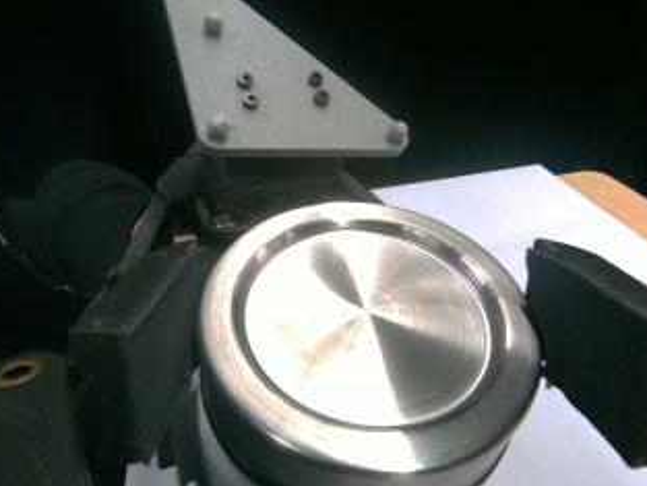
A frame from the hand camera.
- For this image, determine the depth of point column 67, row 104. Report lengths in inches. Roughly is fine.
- 25 inches
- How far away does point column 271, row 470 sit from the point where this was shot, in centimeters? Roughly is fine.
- 7 centimeters
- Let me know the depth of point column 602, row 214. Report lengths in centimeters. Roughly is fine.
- 51 centimeters
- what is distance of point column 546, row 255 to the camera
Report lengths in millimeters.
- 87 millimeters
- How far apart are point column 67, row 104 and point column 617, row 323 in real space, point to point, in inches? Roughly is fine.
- 29 inches
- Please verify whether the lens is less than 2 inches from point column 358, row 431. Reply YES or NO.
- NO
